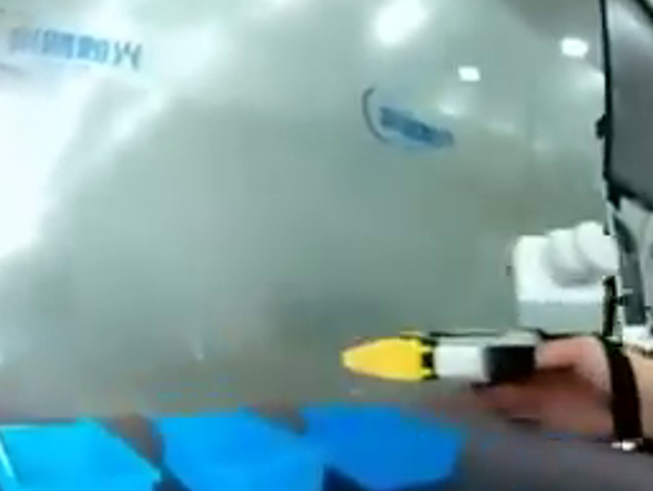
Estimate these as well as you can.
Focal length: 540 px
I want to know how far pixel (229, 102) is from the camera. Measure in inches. Around 32 inches.
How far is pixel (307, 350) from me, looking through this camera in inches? Around 35 inches.
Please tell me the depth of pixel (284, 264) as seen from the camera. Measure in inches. Around 34 inches.
